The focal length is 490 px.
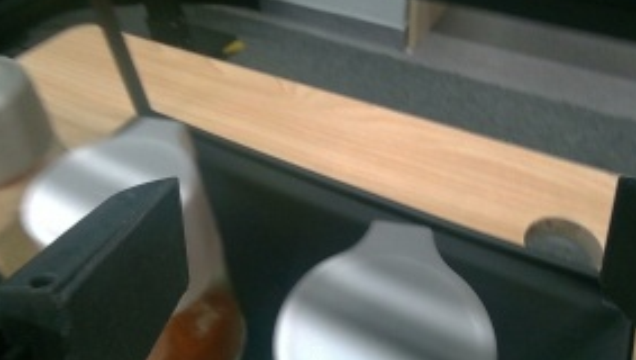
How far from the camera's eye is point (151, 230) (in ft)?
0.28

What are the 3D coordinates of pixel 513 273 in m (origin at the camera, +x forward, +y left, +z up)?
(0.304, -0.124, -0.059)

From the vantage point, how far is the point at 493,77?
1615mm

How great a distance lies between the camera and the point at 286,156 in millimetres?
410

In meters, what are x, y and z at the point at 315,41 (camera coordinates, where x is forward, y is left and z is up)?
(1.837, 0.005, 0.522)

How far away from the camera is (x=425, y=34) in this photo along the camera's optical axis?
182.9cm

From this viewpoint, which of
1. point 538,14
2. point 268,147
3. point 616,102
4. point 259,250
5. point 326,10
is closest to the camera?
point 538,14

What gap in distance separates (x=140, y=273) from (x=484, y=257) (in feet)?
0.89

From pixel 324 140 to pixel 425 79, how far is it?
1291mm

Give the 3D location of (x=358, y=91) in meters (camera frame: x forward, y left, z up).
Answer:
(1.606, -0.136, 0.294)

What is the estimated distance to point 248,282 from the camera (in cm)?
31.9

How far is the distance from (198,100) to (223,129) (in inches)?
2.35

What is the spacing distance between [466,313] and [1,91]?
8.54 inches

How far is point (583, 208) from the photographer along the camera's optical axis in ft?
1.13

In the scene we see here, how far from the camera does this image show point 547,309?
28.5 centimetres

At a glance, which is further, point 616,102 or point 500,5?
point 616,102

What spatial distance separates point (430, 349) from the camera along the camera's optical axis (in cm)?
13.7

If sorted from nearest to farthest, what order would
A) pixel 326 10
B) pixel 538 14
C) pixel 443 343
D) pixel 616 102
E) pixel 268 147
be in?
pixel 443 343 < pixel 538 14 < pixel 268 147 < pixel 616 102 < pixel 326 10

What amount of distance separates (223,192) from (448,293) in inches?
10.10

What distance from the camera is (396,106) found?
1.53 metres

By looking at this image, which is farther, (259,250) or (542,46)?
(542,46)

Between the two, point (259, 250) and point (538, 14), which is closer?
point (538, 14)

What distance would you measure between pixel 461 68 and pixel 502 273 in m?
1.48
